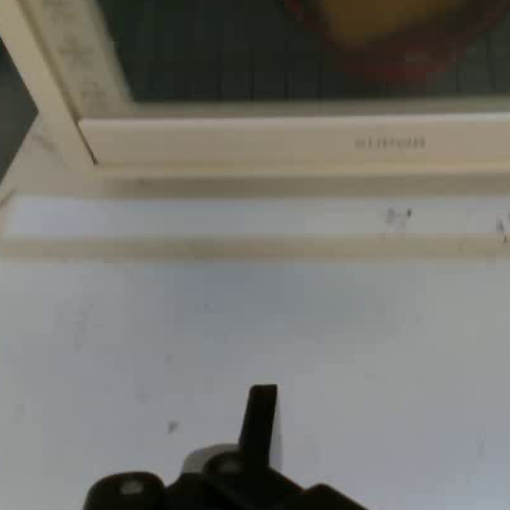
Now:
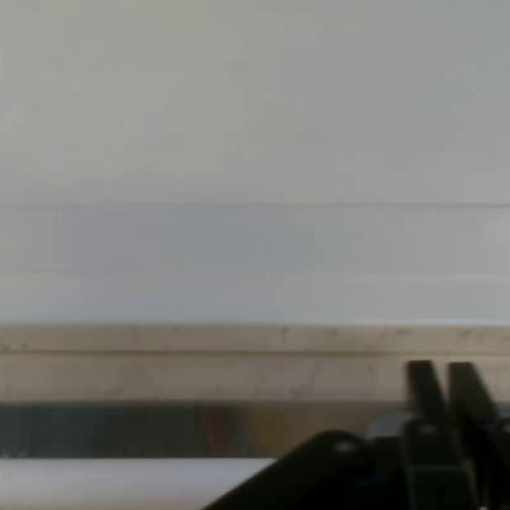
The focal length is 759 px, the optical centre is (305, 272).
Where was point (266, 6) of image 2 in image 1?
out of view
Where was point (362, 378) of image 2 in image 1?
out of view
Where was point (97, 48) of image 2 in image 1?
out of view
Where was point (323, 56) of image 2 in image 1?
out of view
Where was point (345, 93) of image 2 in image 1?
out of view
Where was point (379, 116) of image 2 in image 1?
out of view
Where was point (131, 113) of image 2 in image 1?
out of view
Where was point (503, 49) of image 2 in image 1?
out of view
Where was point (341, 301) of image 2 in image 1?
out of view
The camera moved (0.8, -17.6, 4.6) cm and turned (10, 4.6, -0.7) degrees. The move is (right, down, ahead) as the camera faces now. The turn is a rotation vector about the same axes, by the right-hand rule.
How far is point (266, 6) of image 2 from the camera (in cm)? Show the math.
In image 1: out of view, so can't triangulate
Estimated depth ≈ 35.9 cm
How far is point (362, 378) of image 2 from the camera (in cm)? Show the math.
In image 1: out of view, so can't triangulate
Estimated depth ≈ 27.6 cm
